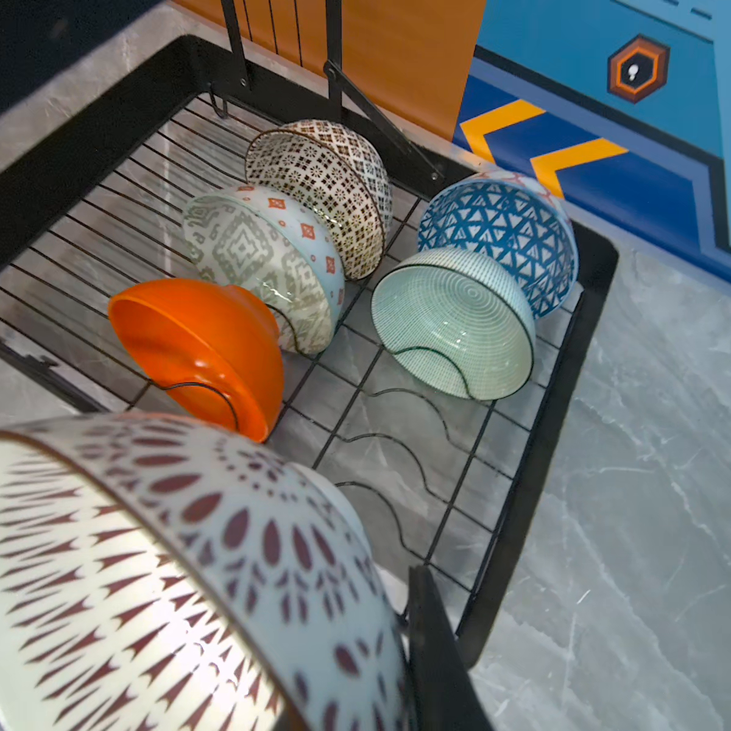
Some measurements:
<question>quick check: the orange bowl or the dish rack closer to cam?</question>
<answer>The orange bowl.</answer>
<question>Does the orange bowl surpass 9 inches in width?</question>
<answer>Nope.</answer>
